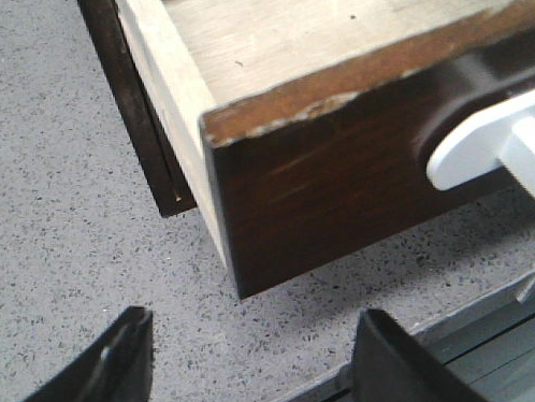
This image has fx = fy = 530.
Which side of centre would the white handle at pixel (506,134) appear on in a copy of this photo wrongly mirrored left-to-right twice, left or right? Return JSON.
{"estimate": "right"}
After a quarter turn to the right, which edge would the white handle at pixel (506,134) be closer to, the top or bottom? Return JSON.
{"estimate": "bottom"}
